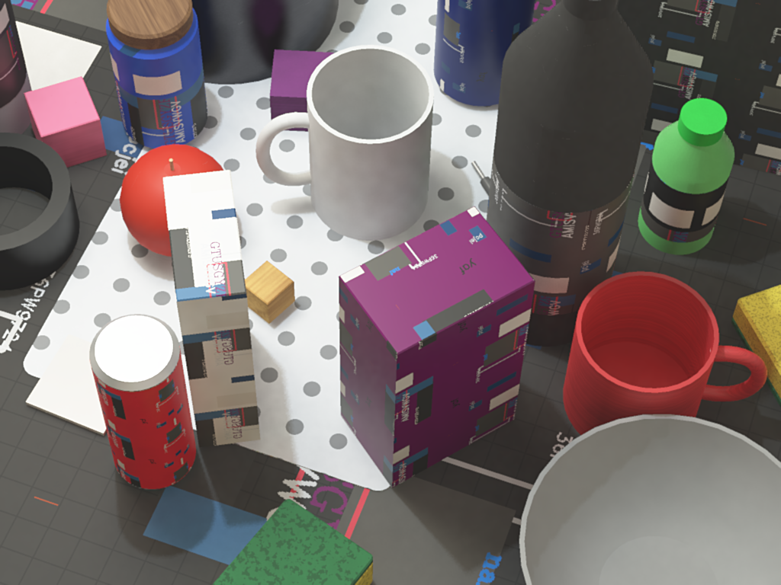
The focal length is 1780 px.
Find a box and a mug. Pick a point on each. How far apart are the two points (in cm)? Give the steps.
Box: at (212, 306), depth ≈ 102.0 cm
Mug: at (647, 352), depth ≈ 119.9 cm
Gap across the image ≈ 27.7 cm
Depth gap = 119.9 − 102.0 = 17.9 cm
Total distance = √(gap across the image² + depth gap²) = √(27.7² + 17.9²) = 33.0 cm
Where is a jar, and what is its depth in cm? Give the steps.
Position in the image: (157, 70)
Edge pixels: (114, 76), (202, 66)
Apparent size = √((202 − 114)² + (76 − 66)²) = 89 px
Physical size ≈ 6.1 cm
Depth = focal length × physical size ÷ apparent size = 1780 × 6.1 ÷ 89 = 122.0 cm
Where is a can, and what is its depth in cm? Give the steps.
Position in the image: (143, 400)
Edge pixels: (102, 411), (186, 391)
Apparent size = √((186 − 102)² + (411 − 391)²) = 86 px
Physical size ≈ 5.1 cm
Depth = focal length × physical size ÷ apparent size = 1780 × 5.1 ÷ 86 = 105.6 cm
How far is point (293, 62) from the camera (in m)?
1.286
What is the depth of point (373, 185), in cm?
119.5
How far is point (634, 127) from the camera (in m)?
1.029
